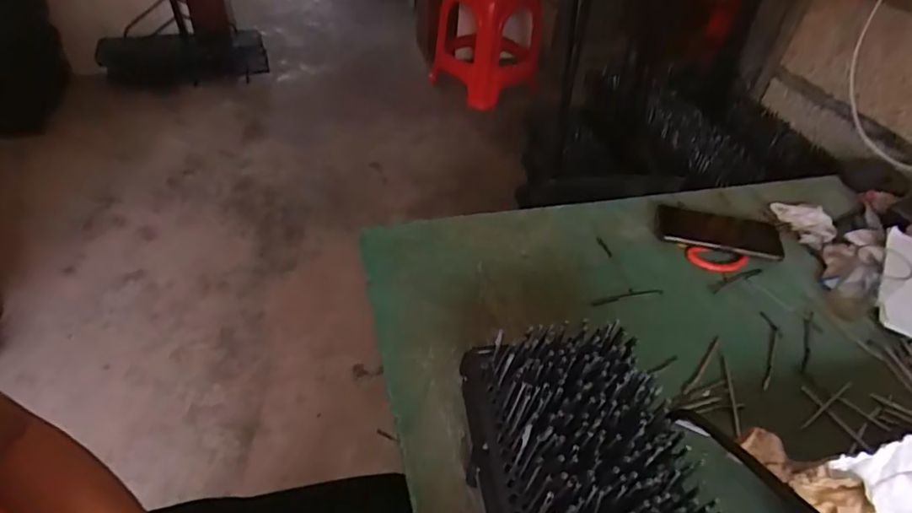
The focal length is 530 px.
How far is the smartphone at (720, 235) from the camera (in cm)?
73.0
